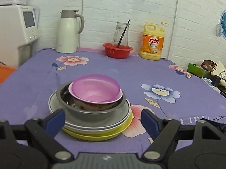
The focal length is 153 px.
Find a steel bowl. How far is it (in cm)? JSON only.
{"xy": [92, 116], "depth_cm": 26.1}
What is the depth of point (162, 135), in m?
0.077
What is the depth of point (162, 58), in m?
1.027
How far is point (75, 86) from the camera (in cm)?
31.2
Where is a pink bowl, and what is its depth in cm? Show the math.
Location: (97, 89)
Edges: (68, 90), (120, 87)
Apparent size = sqrt((120 - 68)**2 + (90 - 87)**2) = 52 px
Physical size ~ 10.8 cm
Depth = focal length * physical size / apparent size = 153 * 10.8 / 52 = 31.8 cm
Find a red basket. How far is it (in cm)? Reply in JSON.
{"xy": [117, 50], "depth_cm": 83.0}
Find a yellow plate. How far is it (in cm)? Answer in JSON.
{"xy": [101, 135], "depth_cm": 25.7}
